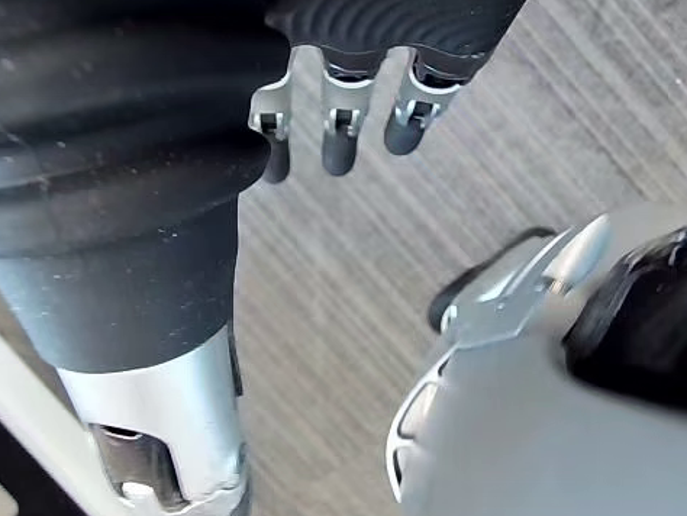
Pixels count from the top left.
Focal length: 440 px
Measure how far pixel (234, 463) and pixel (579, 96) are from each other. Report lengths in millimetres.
approximately 562 mm
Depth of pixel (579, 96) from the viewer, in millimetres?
approximately 520 mm
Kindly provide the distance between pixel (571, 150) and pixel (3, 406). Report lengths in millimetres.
approximately 1138 mm
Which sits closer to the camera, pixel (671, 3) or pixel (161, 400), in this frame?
pixel (161, 400)
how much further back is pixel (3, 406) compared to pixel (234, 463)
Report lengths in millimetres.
approximately 785 mm
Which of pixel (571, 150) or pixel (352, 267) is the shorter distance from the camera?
pixel (571, 150)
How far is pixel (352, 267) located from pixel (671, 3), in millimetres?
approximately 439 mm
